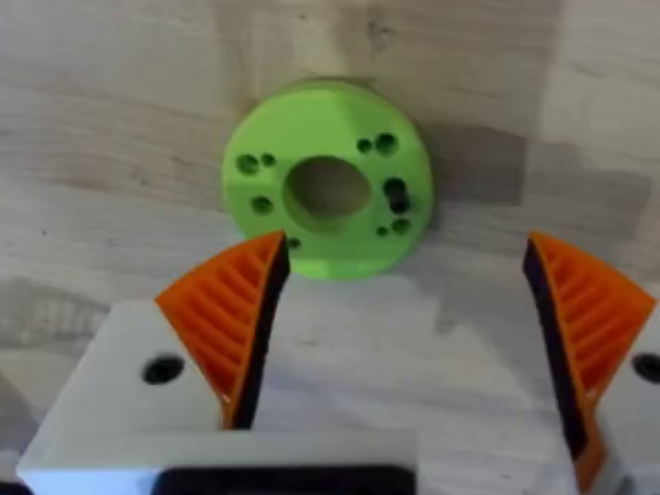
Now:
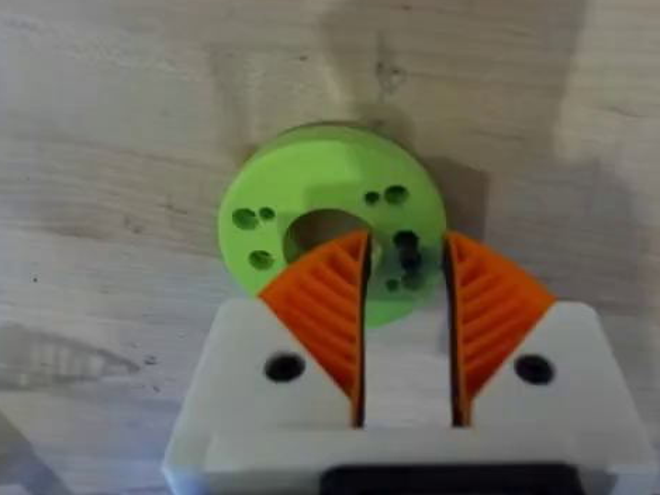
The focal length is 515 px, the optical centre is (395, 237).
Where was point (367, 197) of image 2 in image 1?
[360, 146]
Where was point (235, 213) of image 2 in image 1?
[238, 158]
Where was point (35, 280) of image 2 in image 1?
[43, 232]
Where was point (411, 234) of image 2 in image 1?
[400, 181]
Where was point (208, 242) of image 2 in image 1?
[210, 195]
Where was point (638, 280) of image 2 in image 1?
[605, 235]
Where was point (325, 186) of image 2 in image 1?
[321, 132]
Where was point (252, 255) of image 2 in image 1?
[253, 200]
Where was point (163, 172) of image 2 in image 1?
[171, 124]
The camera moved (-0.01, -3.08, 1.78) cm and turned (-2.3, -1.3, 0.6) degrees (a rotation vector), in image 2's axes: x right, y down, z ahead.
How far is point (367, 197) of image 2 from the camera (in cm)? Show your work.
Match in image 1: (360, 146)
Lens distortion: small
Corrected for the turn = (360, 146) rotated by (2.3, 1.3, -0.6) degrees = (370, 125)
Parallax in y = 125 - 197 = -72 px
Pixels from centre = 125 - 237 = -112 px
Depth = (focal length * move down - pixels from centre * move ahead) / parallax = (515 * (-3.08) - (-112) * 1.78) / (-72) = (-1586.2 - (-199.36)) / (-72) = -1386.84 / (-72) = 19.3 cm
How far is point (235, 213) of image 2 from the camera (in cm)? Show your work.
Match in image 1: (238, 158)
Lens distortion: small
Corrected for the turn = (238, 158) rotated by (2.3, 1.3, -0.6) degrees = (249, 139)
Parallax in y = 139 - 213 = -74 px
Pixels from centre = 139 - 237 = -98 px
Depth = (focal length * move down - pixels from centre * move ahead) / parallax = (515 * (-3.08) - (-98) * 1.78) / (-74) = (-1586.2 - (-174.44)) / (-74) = -1411.76 / (-74) = 19.1 cm
